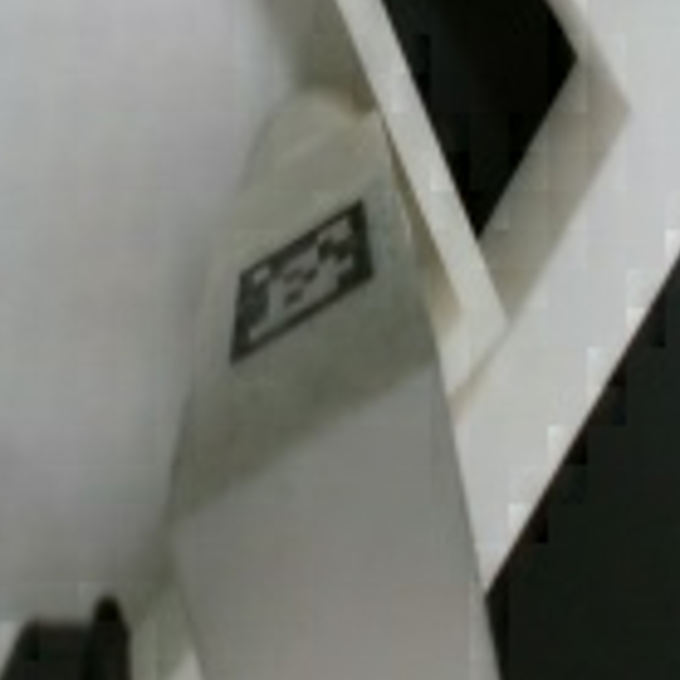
Point x=256, y=403 has a depth from the camera of 90 mm.
Out of point x=569, y=521 and point x=384, y=227, the one further from the camera is point x=569, y=521.
The straight-line distance between point x=569, y=521 and point x=501, y=393 is 51 mm.
From point x=384, y=227 to point x=545, y=2 it is 76 mm.
The 3D distance between point x=413, y=555 and point x=256, y=403 comes to 21 mm.
Of the pair point x=413, y=555 and point x=501, y=393, the one farther out is point x=501, y=393.
Point x=119, y=496 appears at a camera distance of 178 mm.
